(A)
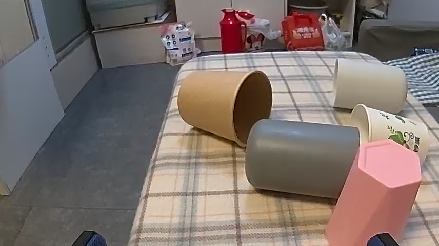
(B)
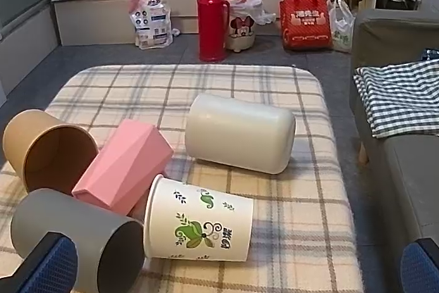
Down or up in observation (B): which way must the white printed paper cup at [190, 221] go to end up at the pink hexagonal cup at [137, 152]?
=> up
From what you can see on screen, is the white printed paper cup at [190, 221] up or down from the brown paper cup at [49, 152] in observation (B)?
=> down
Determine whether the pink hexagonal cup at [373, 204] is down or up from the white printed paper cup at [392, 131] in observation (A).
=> down
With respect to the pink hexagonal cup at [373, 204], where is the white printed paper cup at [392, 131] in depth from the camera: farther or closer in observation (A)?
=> farther
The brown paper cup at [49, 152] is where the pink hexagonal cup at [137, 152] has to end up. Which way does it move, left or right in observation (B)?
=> left
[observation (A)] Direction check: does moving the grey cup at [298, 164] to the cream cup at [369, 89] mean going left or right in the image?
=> right
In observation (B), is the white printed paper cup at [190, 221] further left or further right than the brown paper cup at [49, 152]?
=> right
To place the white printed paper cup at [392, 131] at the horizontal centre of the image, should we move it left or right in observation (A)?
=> left
